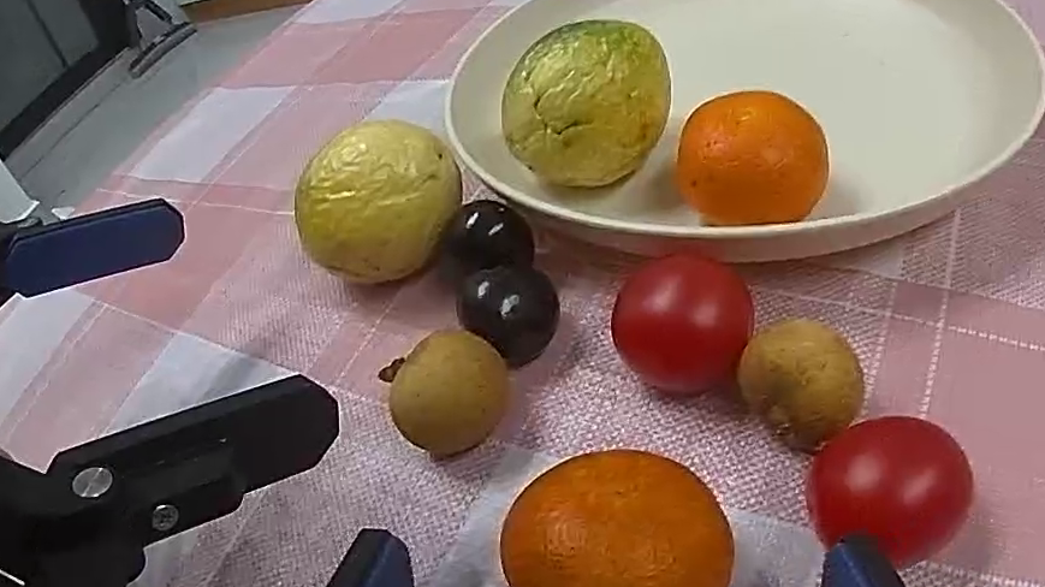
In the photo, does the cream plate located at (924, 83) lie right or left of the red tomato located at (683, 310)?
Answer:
Right.
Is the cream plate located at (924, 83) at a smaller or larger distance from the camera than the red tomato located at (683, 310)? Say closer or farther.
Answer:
Farther.
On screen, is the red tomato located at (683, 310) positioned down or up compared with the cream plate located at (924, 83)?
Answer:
Down.
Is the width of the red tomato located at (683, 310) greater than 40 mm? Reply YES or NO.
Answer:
NO.
